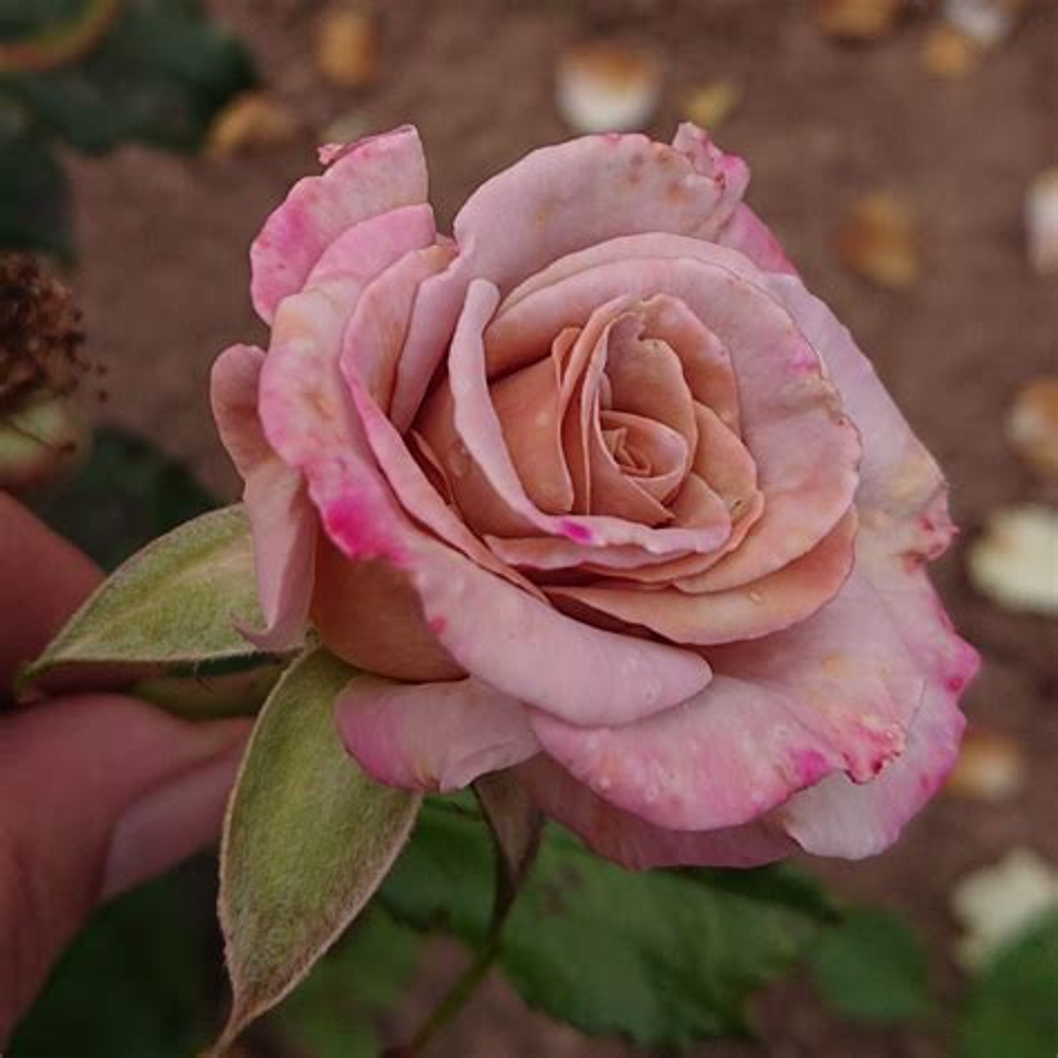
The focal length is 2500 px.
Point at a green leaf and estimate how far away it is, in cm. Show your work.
Location: (614, 931)
Edge pixels: (387, 882), (789, 967)
Size in pixels = √((789 - 387)² + (967 - 882)²) = 411 px
True size ≈ 5.7 cm
Depth = focal length × true size / size in pixels = 2500 × 5.7 / 411 = 34.7 cm
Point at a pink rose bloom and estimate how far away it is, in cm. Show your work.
Location: (594, 501)
Edge pixels: (286, 199), (909, 815)
Size in pixels = √((909 - 286)² + (815 - 199)²) = 876 px
True size ≈ 8.1 cm
Depth = focal length × true size / size in pixels = 2500 × 8.1 / 876 = 23.1 cm
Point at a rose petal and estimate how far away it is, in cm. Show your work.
Location: (760, 722)
Edge pixels: (594, 789), (916, 659)
Size in pixels = √((916 - 594)² + (789 - 659)²) = 347 px
True size ≈ 3.1 cm
Depth = focal length × true size / size in pixels = 2500 × 3.1 / 347 = 22.3 cm
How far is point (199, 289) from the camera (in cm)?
51.4
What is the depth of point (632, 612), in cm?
22.6
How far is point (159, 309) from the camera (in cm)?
51.0
